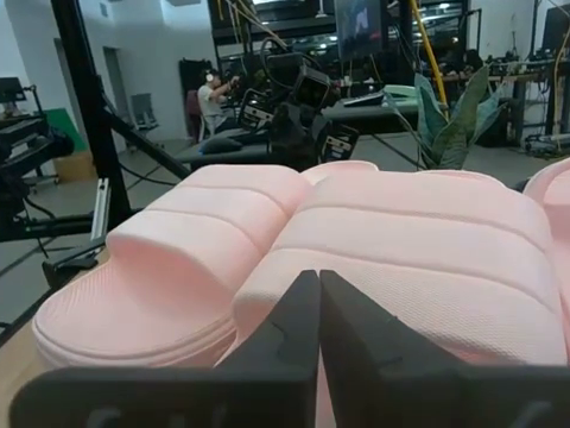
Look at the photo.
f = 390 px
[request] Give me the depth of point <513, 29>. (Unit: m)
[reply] 4.433 meters
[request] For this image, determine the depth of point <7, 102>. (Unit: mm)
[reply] 4707 millimeters
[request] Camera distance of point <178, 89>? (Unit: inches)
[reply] 209.9 inches
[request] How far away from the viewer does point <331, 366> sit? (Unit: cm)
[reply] 8.9 centimeters
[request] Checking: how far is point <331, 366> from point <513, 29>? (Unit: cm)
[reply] 553.2 centimeters
